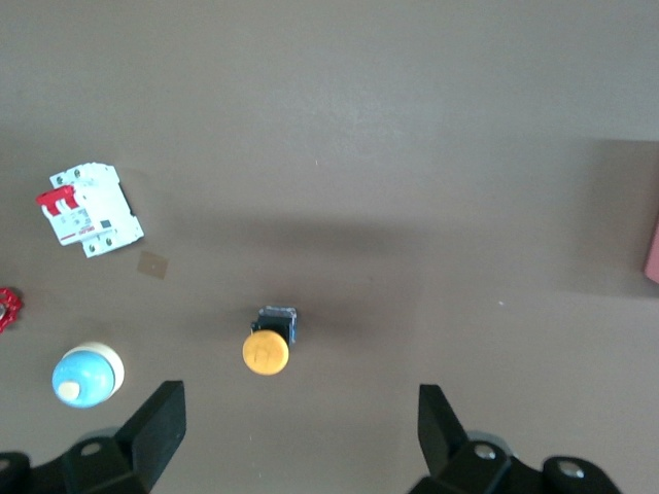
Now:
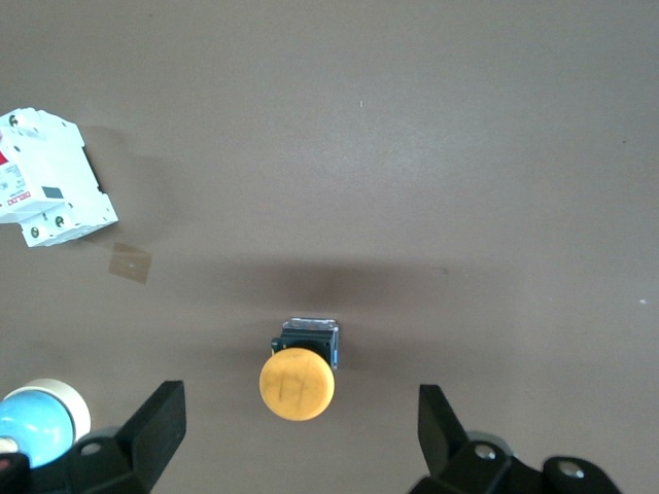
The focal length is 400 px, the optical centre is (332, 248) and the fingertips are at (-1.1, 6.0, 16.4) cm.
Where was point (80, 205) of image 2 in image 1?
[121, 229]
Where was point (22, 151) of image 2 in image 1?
[87, 198]
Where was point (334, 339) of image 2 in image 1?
[293, 323]
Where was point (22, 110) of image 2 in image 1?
[82, 166]
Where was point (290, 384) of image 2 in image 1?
[261, 353]
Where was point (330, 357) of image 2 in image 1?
[288, 335]
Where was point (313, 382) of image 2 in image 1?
[275, 352]
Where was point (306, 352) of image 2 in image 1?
[272, 333]
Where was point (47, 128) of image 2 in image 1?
[98, 175]
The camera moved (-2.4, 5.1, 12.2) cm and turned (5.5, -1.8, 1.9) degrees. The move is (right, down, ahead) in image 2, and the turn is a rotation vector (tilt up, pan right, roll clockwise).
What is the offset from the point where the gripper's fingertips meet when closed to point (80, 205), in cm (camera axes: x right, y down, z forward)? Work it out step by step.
Same point in image 1: (121, 229)
Lens distortion: small
With the camera's turn undone = (121, 229) rotated by (-5.5, 1.8, -1.9) degrees = (137, 274)
Shift in y = 274 − 205 = 69 px
Pixels from centre = 274 − 248 = 26 px
Depth = (focal length × move down − pixels from centre × move ahead) / shift = (400 × 5.1 − 26 × 12.2) / 69 = (2040 − 317.2) / 69 = 1722.8 / 69 = 25.0 cm
Right of the camera = (x − centre x) × depth / focal length = (80 − 332) × 25.0 / 400 = -15.8 cm
Down from the camera = (y − centre y) × depth / focal length = (205 − 248) × 25.0 / 400 = -2.7 cm
Offset = (right, down, depth) − fingertips = (-15.8, -2.7, 25.0) − (-1.1, 6.0, 16.4) = (-14.7, -8.7, 8.6) cm
Between the fingers? no
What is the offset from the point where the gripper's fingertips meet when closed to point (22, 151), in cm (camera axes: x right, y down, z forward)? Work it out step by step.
Same point in image 1: (87, 198)
Lens distortion: small
With the camera's turn undone = (87, 198) rotated by (-5.5, 1.8, -1.9) degrees = (105, 245)
Shift in y = 245 − 151 = 94 px
Pixels from centre = 245 − 248 = -3 px
Depth = (focal length × move down − pixels from centre × move ahead) / shift = (400 × 5.1 − (-3) × 12.2) / 94 = (2040 − (-36.6)) / 94 = 2076.6 / 94 = 22.1 cm
Right of the camera ≈ -17.4 cm
Down from the camera ≈ -5.4 cm
Offset = (right, down, depth) − fingertips = (-17.4, -5.4, 22.1) − (-1.1, 6.0, 16.4) = (-16.3, -11.4, 5.7) cm
Between the fingers? no
